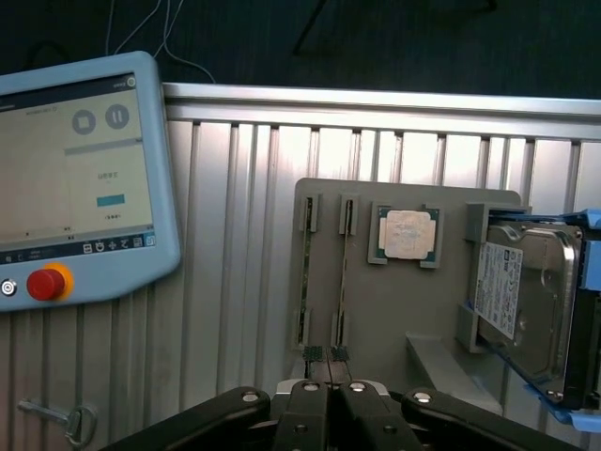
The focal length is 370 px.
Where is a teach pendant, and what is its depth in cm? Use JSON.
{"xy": [74, 179], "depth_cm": 35.6}
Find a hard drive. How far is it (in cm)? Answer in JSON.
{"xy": [521, 292], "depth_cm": 24.2}
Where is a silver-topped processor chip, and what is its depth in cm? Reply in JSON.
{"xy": [407, 234], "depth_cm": 33.4}
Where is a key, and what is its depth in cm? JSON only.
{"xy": [55, 417], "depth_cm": 39.8}
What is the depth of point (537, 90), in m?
1.083
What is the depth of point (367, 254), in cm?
35.0
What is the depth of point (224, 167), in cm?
37.0
